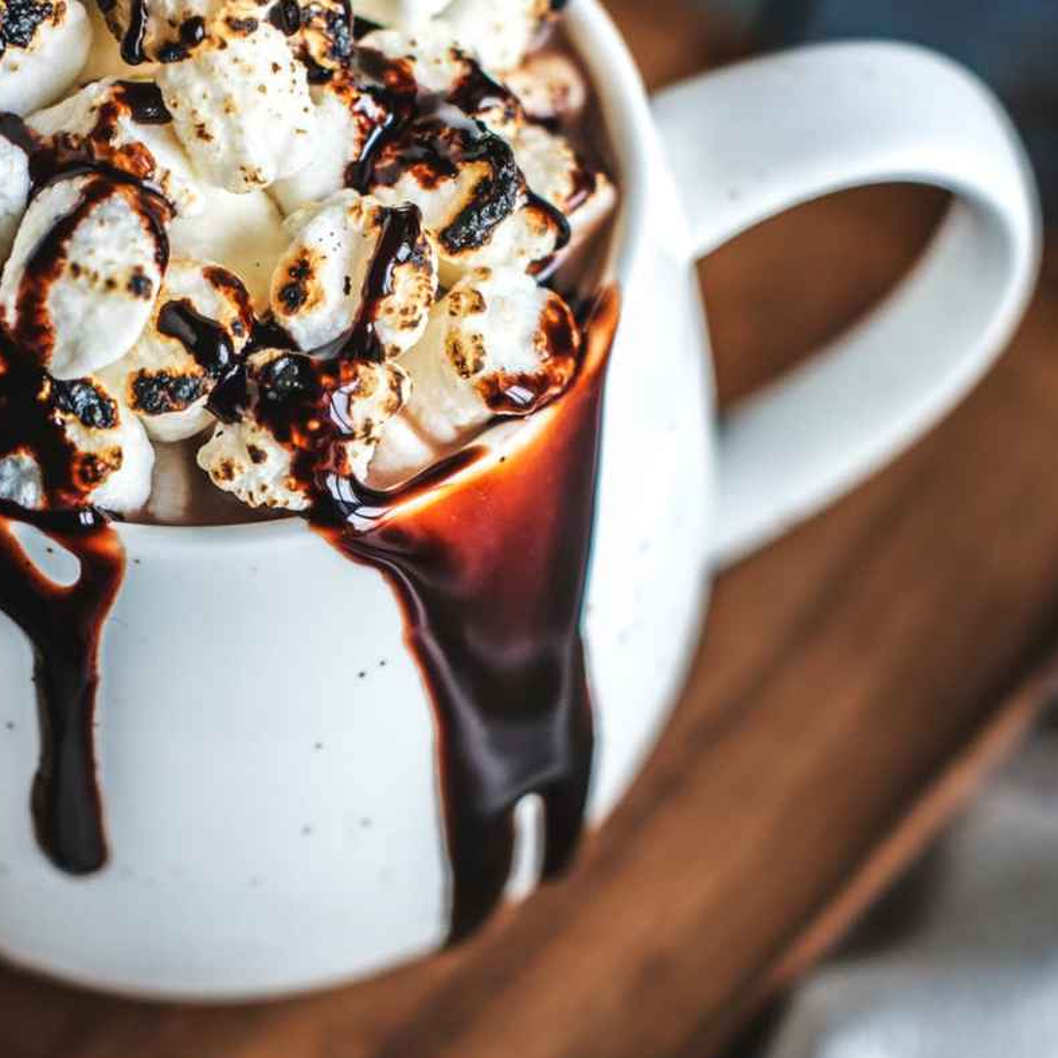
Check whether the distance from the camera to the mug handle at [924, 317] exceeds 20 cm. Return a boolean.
True
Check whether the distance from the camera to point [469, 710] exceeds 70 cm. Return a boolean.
False
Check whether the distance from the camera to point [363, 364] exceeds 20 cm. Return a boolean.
True
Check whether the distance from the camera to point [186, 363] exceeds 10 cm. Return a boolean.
True
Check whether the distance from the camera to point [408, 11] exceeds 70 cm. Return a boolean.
False
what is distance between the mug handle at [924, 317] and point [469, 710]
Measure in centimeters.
~7.7 cm
